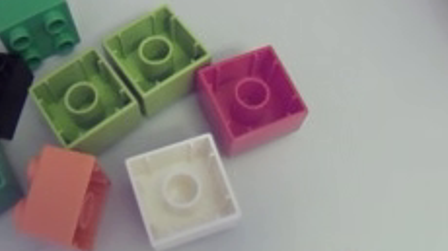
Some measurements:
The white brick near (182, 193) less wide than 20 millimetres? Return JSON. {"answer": false}
